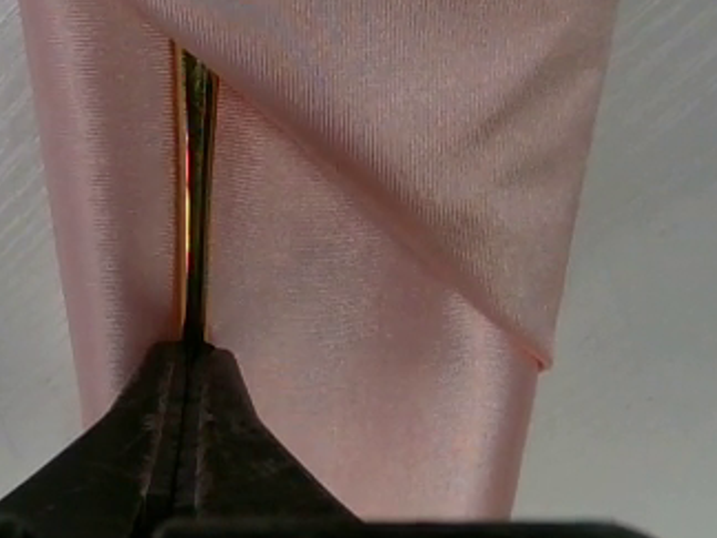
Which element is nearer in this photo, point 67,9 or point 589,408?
point 67,9

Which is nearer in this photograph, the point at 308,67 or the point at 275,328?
the point at 308,67

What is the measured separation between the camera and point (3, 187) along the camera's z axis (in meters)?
0.14

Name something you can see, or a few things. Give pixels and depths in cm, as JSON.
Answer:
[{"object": "thin gold utensil", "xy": [189, 198], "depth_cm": 14.8}, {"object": "case", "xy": [377, 9], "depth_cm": 13.9}]

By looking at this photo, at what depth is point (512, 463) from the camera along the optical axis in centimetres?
19.8

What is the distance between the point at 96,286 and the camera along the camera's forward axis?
15.3 cm

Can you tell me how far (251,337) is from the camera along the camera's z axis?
0.553ft

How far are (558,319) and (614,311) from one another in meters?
0.01

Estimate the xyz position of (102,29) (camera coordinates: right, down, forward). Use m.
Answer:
(-0.040, -0.037, 0.131)

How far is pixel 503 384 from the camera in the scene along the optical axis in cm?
18.6

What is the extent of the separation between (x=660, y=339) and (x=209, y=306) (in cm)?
9.4

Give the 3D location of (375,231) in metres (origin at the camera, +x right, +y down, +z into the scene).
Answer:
(0.003, -0.007, 0.162)

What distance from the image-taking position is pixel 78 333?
0.16 meters

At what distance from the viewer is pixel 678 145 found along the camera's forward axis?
0.16 m

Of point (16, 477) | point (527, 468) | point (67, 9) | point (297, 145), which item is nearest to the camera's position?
point (67, 9)

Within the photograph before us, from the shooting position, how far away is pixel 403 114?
0.15 m

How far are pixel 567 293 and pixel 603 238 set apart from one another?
13mm

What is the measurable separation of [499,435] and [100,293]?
9.2cm
